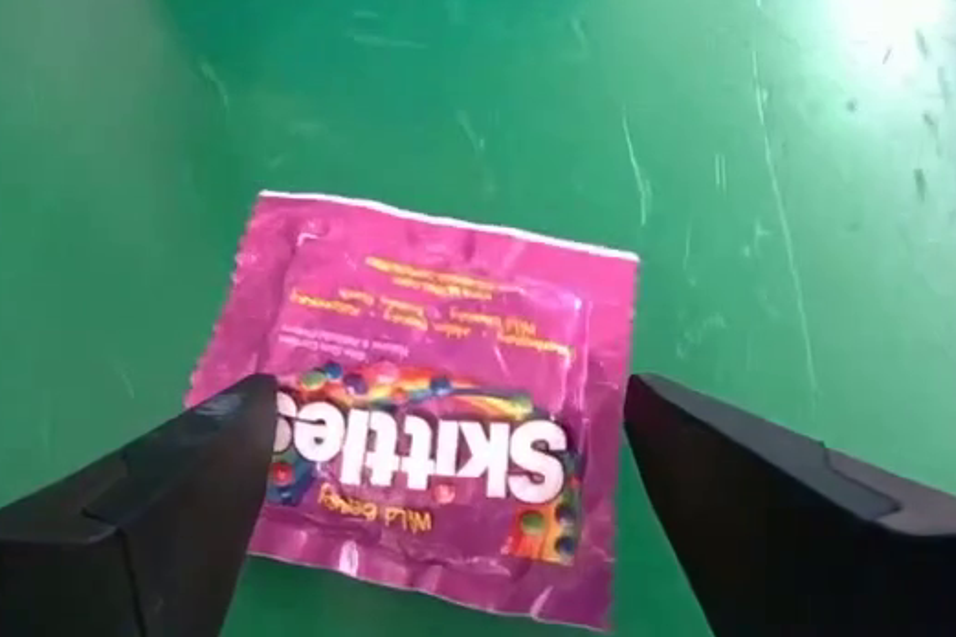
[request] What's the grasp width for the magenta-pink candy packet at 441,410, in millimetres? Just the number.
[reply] 79
